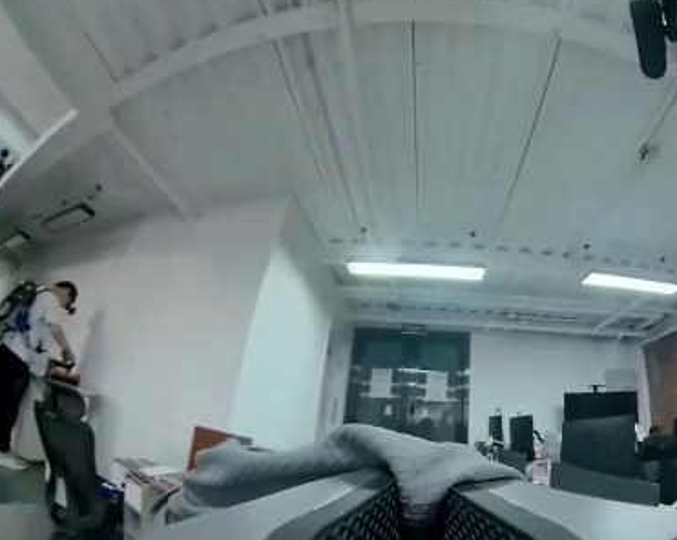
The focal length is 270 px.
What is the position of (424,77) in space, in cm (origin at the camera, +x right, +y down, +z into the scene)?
(42.3, -113.3, 144.9)

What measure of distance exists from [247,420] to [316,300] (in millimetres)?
1545

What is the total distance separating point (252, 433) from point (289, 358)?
2.516ft

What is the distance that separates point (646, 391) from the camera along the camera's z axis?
94.66 inches

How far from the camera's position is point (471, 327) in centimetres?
379.8

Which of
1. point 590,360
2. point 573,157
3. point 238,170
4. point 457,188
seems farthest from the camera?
point 590,360

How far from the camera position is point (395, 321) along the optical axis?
4.200m

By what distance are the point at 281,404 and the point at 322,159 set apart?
1.993 meters

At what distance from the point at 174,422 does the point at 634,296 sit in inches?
201.56

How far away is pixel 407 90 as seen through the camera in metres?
1.549

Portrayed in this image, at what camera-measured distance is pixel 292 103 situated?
71.14 inches

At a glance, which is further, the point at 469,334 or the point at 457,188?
the point at 469,334

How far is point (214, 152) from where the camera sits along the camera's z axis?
2.291m

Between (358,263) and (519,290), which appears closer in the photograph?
(358,263)

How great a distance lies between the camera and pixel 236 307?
81.25 inches

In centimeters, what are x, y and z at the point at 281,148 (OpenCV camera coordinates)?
(-44.8, -92.4, 216.1)

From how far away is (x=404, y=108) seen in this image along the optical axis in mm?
1656

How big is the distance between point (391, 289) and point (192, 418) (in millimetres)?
2594

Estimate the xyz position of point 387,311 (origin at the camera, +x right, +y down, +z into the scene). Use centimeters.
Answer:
(76.0, 63.8, 428.8)

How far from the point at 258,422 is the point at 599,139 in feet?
10.215

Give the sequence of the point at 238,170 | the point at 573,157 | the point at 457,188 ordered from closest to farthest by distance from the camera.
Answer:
the point at 573,157 → the point at 457,188 → the point at 238,170

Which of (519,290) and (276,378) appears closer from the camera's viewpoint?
(276,378)

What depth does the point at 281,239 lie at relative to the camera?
7.863ft
